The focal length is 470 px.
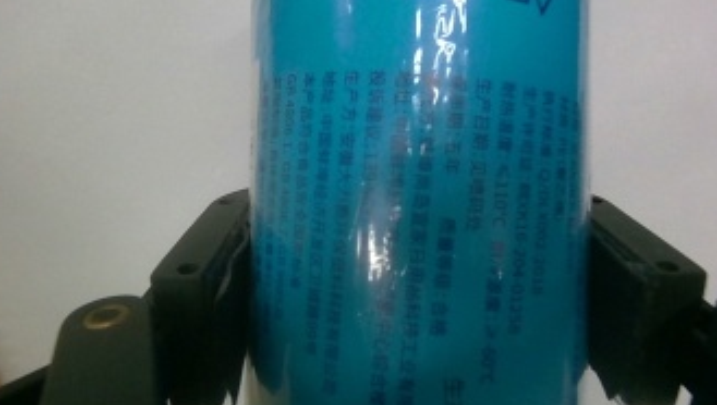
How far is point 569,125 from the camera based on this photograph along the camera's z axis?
6.7 cm

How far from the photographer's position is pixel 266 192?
0.238 ft

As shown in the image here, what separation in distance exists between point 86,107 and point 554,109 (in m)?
0.228

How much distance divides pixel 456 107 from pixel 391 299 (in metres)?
0.026

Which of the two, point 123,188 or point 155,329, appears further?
point 123,188

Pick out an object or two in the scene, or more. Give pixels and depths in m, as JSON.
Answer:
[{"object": "blue roll", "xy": [419, 190], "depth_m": 0.062}, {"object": "blue food-wrap tube", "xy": [419, 146], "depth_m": 0.062}]

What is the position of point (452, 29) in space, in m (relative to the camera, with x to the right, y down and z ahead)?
(0.012, -0.022, 0.060)

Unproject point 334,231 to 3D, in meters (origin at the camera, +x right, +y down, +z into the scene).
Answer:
(-0.003, 0.004, 0.065)

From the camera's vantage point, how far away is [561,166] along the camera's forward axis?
0.219 feet

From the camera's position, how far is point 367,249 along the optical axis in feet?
0.206

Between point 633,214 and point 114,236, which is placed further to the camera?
point 633,214

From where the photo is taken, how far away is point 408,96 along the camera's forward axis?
6.1 cm

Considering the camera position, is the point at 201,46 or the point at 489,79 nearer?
the point at 489,79

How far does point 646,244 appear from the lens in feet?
0.246

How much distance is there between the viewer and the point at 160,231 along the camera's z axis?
22.8 centimetres

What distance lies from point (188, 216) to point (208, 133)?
41mm

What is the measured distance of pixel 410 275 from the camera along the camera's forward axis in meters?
0.062

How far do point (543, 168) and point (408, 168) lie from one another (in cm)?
1.9
